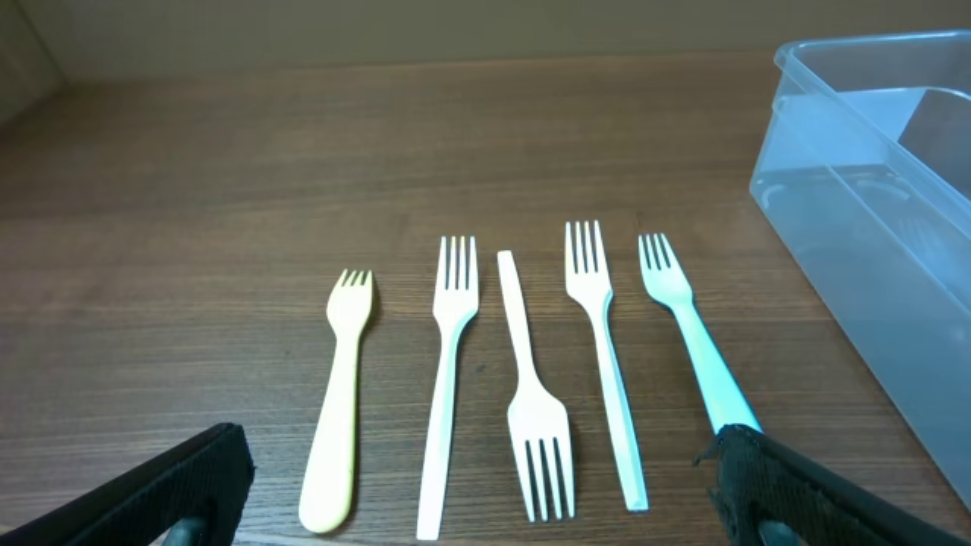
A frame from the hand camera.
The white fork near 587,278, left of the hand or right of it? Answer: Right
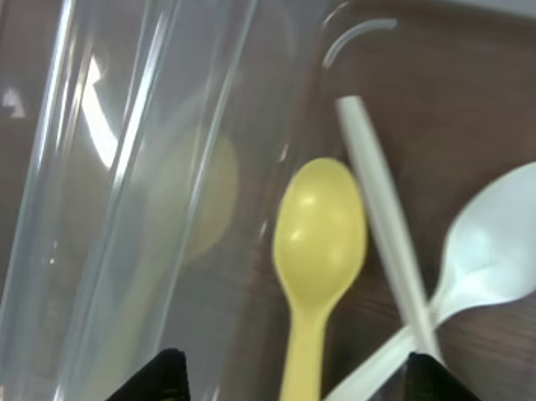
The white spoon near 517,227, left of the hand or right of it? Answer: Right
